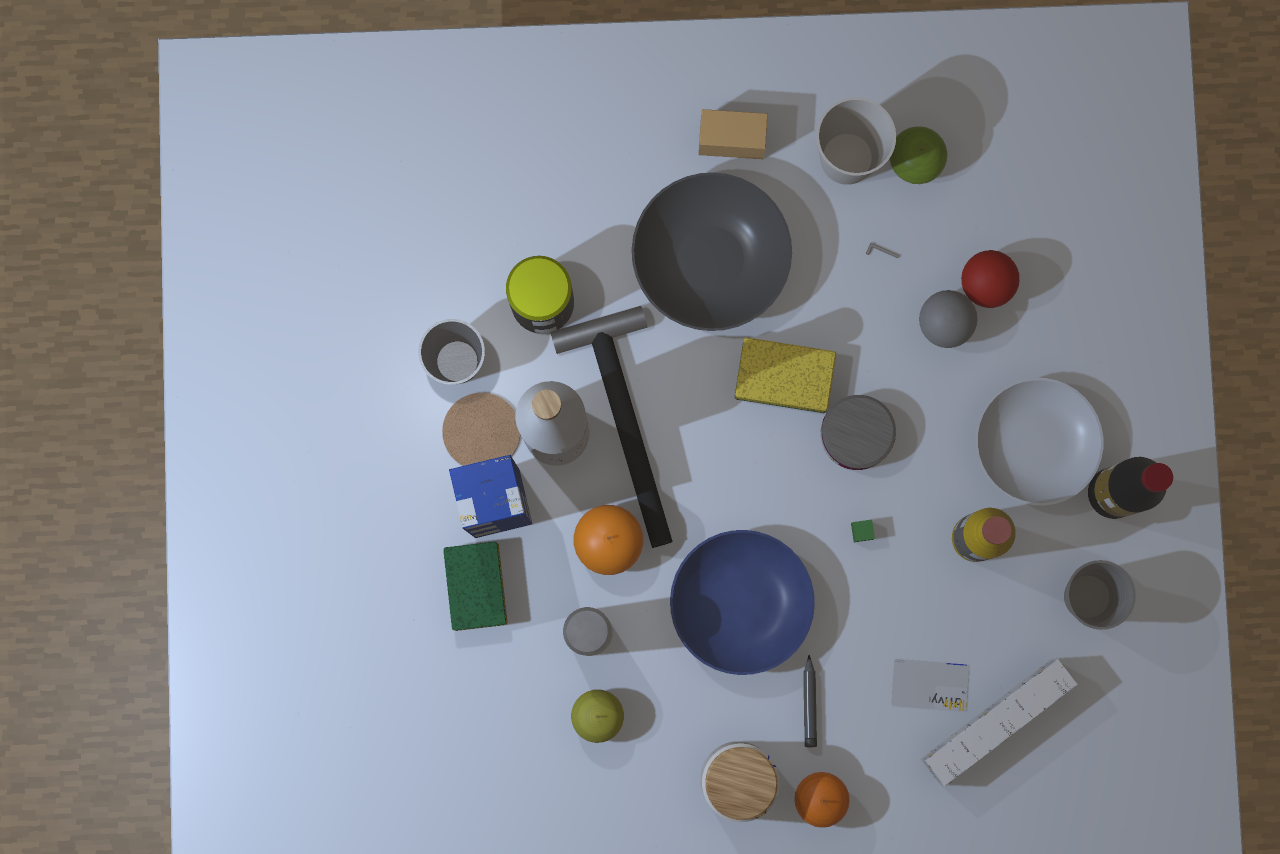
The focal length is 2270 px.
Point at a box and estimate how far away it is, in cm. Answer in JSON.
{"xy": [999, 721], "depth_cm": 256.0}
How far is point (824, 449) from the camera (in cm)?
262.6
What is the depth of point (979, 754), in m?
2.56
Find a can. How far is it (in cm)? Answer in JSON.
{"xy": [540, 294], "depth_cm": 254.2}
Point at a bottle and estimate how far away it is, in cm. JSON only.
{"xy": [553, 423], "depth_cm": 238.9}
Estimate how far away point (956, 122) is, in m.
2.67
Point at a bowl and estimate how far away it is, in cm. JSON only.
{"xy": [1039, 441], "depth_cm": 263.2}
